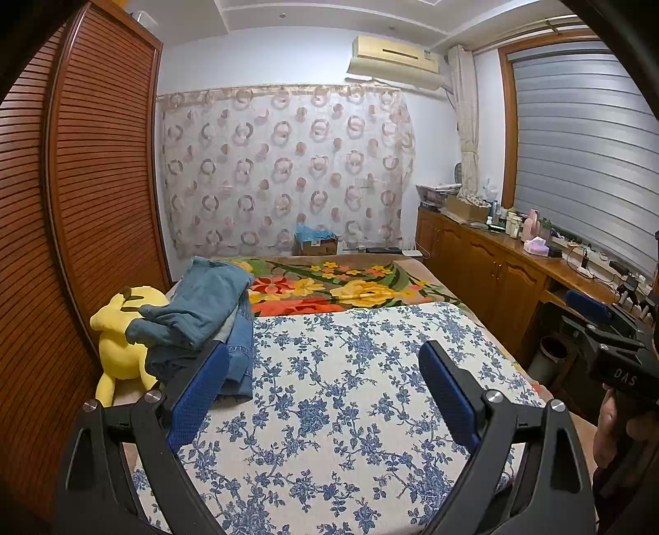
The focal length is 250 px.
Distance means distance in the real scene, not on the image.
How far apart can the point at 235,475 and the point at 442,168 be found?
2.508 metres

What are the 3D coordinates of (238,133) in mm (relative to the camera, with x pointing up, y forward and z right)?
(1138, 1712, -676)

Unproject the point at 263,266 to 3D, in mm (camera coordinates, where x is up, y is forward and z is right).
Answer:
(54, 1388, -335)

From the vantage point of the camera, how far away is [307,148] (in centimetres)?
185.0

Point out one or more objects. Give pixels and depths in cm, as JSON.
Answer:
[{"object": "blue-flowered sheet", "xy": [350, 411], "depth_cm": 32.1}, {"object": "yellow plush toy", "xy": [119, 341], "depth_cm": 47.2}]

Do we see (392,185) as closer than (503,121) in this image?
No

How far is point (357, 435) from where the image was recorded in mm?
284

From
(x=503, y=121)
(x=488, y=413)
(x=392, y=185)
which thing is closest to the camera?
(x=488, y=413)

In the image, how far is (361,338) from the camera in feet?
1.551

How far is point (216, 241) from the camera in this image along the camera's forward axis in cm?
203.0

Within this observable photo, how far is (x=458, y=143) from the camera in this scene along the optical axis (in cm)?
193.6

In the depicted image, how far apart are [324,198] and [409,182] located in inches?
30.45

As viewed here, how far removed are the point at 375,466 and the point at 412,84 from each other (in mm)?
2468

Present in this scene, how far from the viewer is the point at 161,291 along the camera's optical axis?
1.116 metres

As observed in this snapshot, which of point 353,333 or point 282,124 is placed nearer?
point 353,333

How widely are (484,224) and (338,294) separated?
4.080 ft

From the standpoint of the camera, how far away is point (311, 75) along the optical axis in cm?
159.6

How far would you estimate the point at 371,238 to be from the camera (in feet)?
7.187
